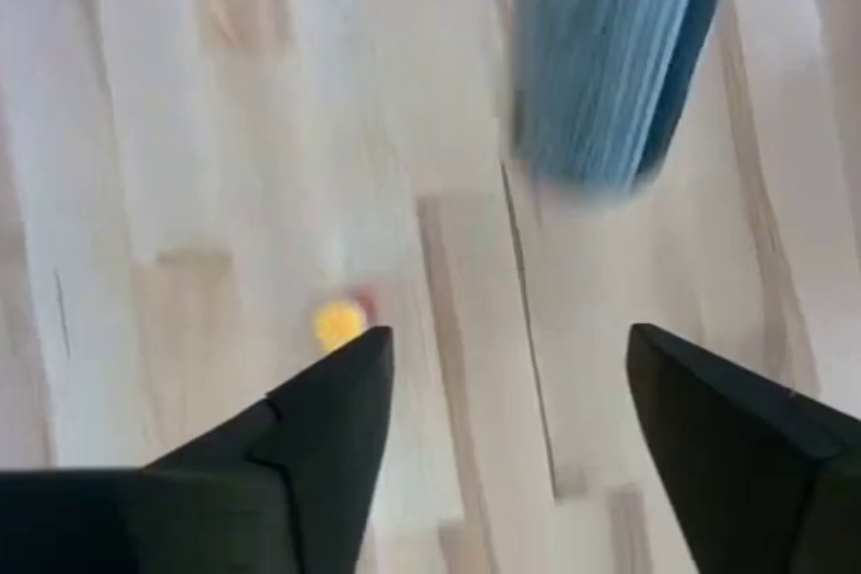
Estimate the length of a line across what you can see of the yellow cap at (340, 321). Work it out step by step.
Actual size ≈ 1.9 cm
Endpoints: (315, 334), (363, 310)
Apparent size = √((363 − 315)² + (334 − 310)²) = 54 px
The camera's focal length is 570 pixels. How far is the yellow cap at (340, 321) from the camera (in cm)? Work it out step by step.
Distance = focal length × actual size / apparent size = 570 × 1.9 / 54 = 20.1 cm
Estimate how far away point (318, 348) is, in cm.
26.3
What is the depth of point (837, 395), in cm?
28.4
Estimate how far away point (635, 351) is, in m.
0.105
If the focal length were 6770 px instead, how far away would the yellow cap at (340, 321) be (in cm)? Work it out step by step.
Distance = focal length × actual size / apparent size = 6770 × 1.9 / 54 = 238.2 cm
